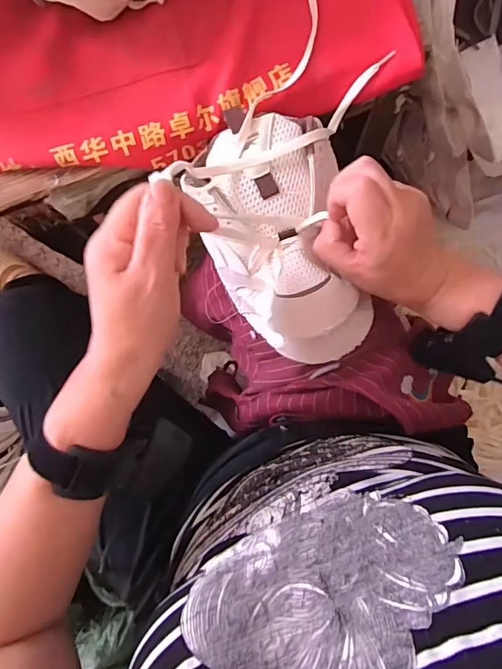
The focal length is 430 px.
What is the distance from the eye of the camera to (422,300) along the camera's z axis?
1.161 feet

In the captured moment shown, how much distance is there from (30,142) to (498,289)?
42.3 cm

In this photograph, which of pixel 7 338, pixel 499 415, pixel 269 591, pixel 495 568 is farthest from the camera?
pixel 499 415

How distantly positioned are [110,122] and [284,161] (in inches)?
6.45

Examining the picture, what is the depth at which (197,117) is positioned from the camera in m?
0.387

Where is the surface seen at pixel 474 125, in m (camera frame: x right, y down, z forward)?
(0.254, -0.237, 0.492)

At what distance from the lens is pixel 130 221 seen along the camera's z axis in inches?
9.98

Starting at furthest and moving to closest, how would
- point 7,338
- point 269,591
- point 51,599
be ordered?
point 7,338 → point 51,599 → point 269,591

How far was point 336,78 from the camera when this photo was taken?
1.292ft

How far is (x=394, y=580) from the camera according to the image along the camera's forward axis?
22.8 cm

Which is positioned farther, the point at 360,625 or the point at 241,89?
the point at 241,89

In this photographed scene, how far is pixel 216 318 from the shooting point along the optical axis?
0.457m

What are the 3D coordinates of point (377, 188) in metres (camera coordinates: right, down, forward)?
(0.089, -0.103, 0.307)

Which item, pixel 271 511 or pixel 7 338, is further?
pixel 7 338

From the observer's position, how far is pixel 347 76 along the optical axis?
15.50 inches

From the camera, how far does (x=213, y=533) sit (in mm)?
345

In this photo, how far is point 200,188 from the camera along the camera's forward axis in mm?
368

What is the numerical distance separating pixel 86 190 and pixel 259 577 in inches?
14.19

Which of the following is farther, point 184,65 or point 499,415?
point 499,415

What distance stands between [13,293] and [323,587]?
0.365 meters

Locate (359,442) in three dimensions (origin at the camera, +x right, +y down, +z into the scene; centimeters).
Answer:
(9.1, 9.1, 36.4)

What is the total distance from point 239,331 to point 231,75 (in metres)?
0.237

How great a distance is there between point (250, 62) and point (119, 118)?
12.9 centimetres
